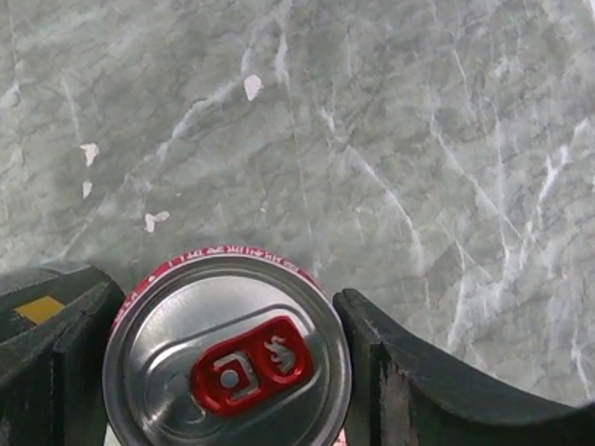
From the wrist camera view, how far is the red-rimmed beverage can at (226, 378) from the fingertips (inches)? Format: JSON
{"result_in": 1.5}
